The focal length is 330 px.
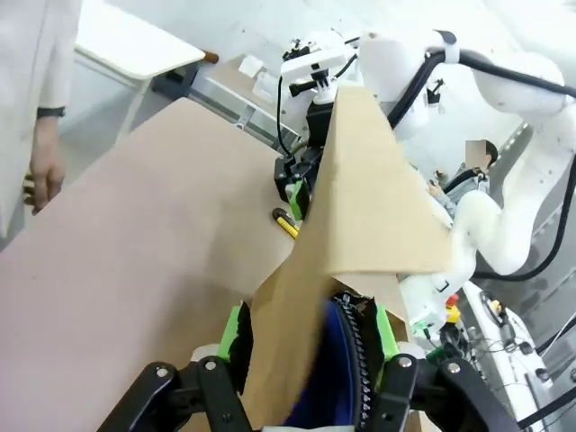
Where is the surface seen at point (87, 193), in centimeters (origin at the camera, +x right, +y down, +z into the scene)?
(-24.7, -3.4, 34.7)

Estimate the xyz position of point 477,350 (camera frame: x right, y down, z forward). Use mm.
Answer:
(600, 411, 857)

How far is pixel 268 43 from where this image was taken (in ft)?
8.761

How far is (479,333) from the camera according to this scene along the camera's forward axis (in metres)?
0.897

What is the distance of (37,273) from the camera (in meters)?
0.240

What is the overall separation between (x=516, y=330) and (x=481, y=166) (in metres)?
1.254

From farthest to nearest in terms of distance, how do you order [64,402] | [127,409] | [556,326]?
[556,326] > [64,402] > [127,409]

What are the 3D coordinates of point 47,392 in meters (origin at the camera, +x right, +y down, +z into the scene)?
(-0.188, 0.134, 0.177)

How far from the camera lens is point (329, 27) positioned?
2.559m

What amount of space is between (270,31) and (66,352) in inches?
118.36

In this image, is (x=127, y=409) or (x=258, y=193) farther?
(x=258, y=193)

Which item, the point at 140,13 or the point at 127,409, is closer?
the point at 127,409

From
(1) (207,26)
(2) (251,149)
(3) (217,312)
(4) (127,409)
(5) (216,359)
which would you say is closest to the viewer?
(4) (127,409)

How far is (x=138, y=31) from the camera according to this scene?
889 millimetres

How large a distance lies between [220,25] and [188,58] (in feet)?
6.721

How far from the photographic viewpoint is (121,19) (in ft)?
2.995

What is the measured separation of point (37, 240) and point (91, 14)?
977mm

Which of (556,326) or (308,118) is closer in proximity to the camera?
(308,118)

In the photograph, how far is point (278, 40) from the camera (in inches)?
104.62

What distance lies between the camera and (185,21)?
2517 mm

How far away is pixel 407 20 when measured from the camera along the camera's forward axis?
8.020 ft

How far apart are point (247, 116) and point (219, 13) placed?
5.453 ft

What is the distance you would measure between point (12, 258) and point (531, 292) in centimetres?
320.3
